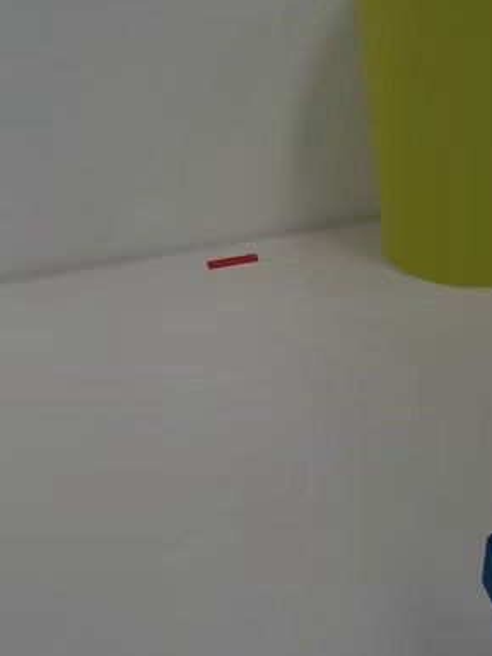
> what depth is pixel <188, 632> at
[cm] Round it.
Roughly 25 centimeters
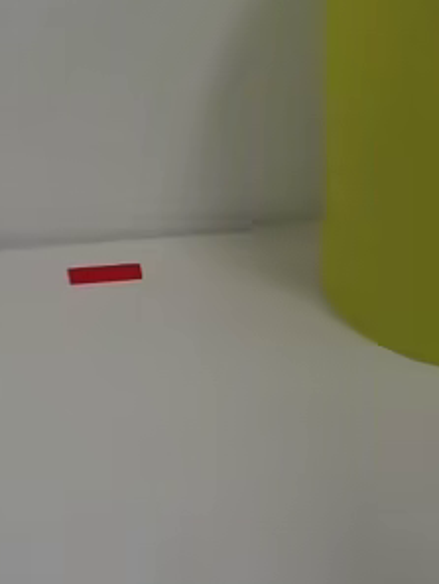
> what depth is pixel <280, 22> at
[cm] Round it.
Roughly 47 centimeters
